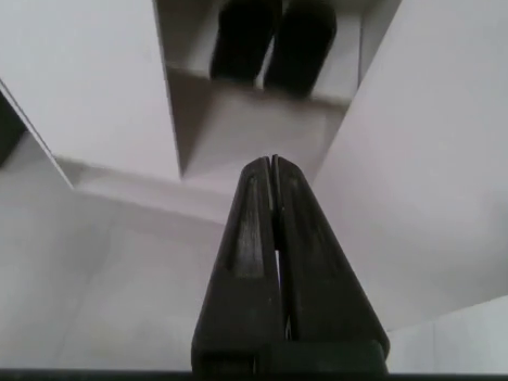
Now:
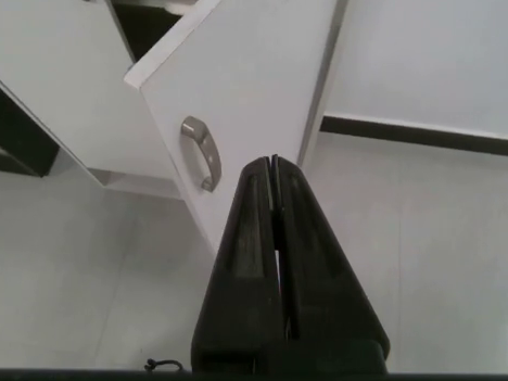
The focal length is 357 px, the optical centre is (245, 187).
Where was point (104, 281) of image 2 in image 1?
[57, 302]
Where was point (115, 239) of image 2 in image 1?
[78, 249]
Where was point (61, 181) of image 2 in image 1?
[20, 177]
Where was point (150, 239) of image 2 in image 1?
[123, 252]
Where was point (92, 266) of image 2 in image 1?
[44, 282]
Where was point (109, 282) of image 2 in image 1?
[62, 304]
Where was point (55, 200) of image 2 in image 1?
[8, 198]
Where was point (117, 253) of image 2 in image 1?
[79, 267]
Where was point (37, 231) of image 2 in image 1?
out of view
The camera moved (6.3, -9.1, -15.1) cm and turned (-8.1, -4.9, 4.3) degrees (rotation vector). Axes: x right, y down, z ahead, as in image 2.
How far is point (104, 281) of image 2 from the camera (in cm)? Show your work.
Same point in image 1: (57, 302)
Lens distortion: small
Without the rotation = (57, 302) rotated by (8.1, 4.9, -4.3) degrees = (107, 257)
Disparity in y = 257 - 281 = -24 px
Pixels from centre = 257 - 187 = 70 px
Depth = (focal length * move down - pixels from centre * move ahead) / disparity = (357 * (-9.1) - 70 * (-15.1)) / (-24) = (-3248.7 - (-1057)) / (-24) = -2191.7 / (-24) = 91.3 cm
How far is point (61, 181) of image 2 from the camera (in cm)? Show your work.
Same point in image 1: (20, 177)
Lens distortion: small
Without the rotation = (20, 177) rotated by (8.1, 4.9, -4.3) degrees = (57, 143)
Disparity in y = 143 - 181 = -38 px
Pixels from centre = 143 - 187 = -44 px
Depth = (focal length * move down - pixels from centre * move ahead) / disparity = (357 * (-9.1) - (-44) * (-15.1)) / (-38) = (-3248.7 - 664.4) / (-38) = -3913.1 / (-38) = 103.0 cm
